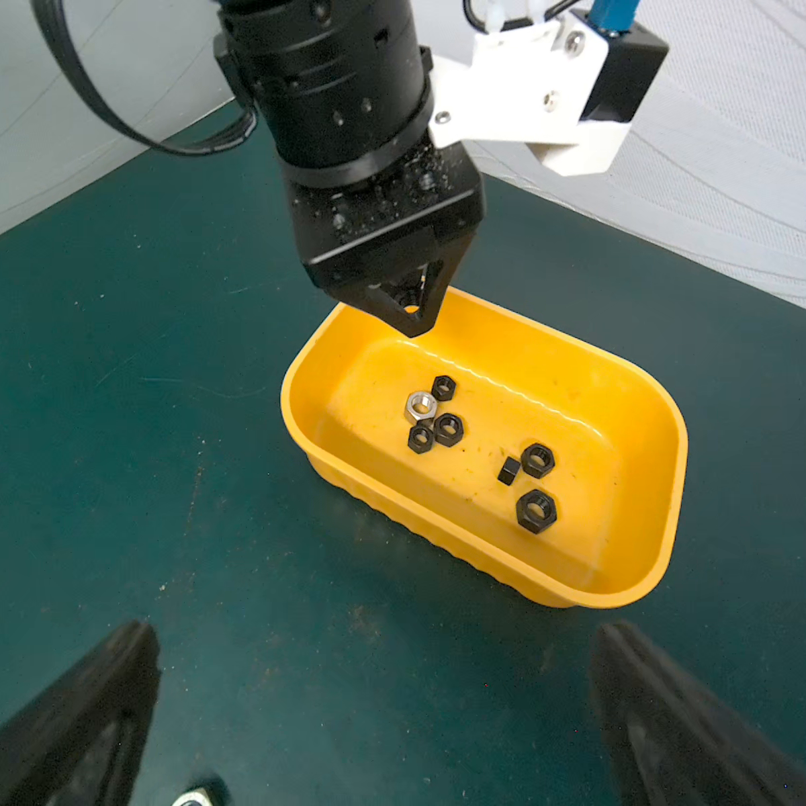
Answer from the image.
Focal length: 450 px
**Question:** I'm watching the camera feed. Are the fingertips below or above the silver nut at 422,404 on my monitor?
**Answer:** below

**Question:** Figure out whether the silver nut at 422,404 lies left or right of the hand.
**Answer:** right

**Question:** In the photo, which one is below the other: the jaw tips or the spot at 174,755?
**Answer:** the spot at 174,755

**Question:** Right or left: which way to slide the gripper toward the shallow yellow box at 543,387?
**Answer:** right

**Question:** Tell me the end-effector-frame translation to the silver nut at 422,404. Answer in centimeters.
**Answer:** right 4.2 cm; down 8.4 cm; forward 26.5 cm

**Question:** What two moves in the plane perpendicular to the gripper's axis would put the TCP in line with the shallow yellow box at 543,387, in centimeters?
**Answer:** right 13.8 cm; down 7.0 cm

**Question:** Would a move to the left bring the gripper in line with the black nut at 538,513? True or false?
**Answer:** false

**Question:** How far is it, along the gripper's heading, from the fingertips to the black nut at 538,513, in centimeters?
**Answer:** ~19.2 cm

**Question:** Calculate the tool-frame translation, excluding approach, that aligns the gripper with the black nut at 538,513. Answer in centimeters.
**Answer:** right 12.0 cm; down 12.8 cm

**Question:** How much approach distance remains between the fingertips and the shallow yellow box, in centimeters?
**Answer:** ~26.5 cm

